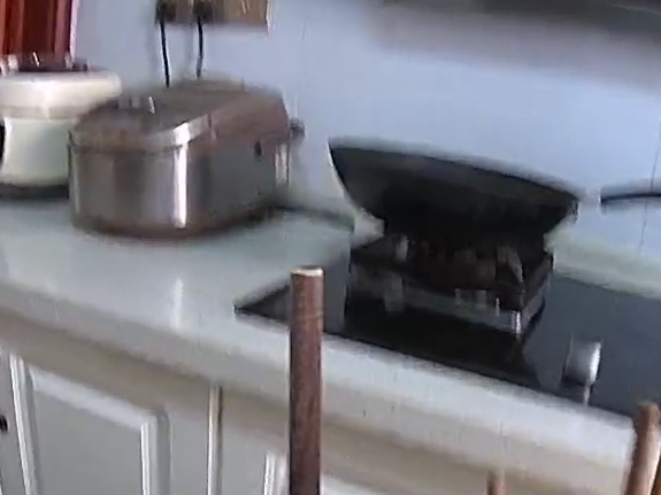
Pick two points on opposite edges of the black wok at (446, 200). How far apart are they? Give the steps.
Actual size ≈ 25.0 cm
Opposite edges: (338, 176), (559, 225)
Apparent size = √((559 - 338)² + (225 - 176)²) = 226 px
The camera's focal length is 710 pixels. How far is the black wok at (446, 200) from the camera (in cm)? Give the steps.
Distance from the camera = focal length · actual size / apparent size = 710 · 25.0 / 226 = 78.5 cm
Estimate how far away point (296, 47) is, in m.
1.149
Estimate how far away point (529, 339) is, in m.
0.729
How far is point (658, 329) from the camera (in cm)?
79.9
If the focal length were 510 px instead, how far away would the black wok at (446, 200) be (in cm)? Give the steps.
Distance from the camera = focal length · actual size / apparent size = 510 · 25.0 / 226 = 56.4 cm
